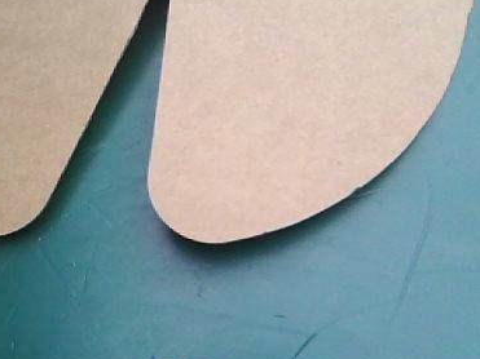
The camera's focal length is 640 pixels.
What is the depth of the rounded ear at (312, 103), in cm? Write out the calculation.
True size ≈ 8.9 cm
Endpoints: (157, 103), (439, 103)
Size in the image = 439 - 157 = 282 px
Depth = focal length × true size / size in the image = 640 × 8.9 / 282 = 20.2 cm
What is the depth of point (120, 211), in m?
0.21
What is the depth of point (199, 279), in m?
0.20
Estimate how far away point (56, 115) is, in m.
0.22
